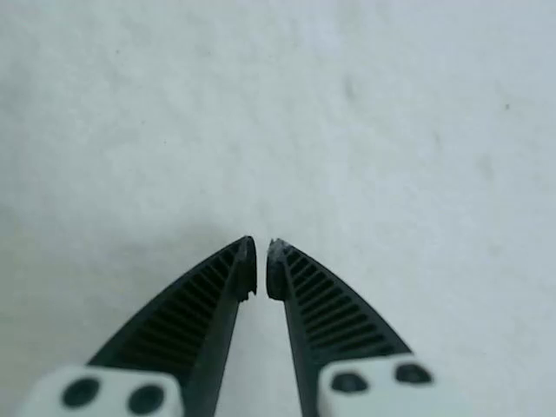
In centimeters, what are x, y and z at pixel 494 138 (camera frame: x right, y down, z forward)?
(10.7, -3.6, 20.3)

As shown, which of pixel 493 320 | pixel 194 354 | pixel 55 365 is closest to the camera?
pixel 194 354

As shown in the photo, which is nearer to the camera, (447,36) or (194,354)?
(194,354)

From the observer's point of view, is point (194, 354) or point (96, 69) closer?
point (194, 354)

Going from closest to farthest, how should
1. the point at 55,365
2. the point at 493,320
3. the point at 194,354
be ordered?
the point at 194,354 → the point at 55,365 → the point at 493,320

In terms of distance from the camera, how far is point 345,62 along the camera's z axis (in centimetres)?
19.1

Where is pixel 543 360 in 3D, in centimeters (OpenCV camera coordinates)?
(12.5, 7.4, 19.1)

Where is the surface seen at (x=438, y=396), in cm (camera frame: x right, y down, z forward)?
(2.8, 3.5, 7.3)

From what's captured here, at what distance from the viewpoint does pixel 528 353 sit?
190 mm

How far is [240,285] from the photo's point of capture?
126mm

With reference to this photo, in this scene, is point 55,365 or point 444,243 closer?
point 55,365

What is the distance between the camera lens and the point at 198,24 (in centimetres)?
17.8

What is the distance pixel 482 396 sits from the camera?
18.2 cm

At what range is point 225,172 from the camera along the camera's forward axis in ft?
0.56

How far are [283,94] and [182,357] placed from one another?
5.12 inches

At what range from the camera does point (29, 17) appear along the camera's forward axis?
16.2cm

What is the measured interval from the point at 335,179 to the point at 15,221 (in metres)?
0.13

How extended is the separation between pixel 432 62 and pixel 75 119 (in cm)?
17.0

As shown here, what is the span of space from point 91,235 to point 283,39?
122mm

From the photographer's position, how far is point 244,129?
0.17 metres

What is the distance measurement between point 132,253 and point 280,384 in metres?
0.08

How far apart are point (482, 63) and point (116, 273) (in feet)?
0.68

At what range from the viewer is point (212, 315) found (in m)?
0.10
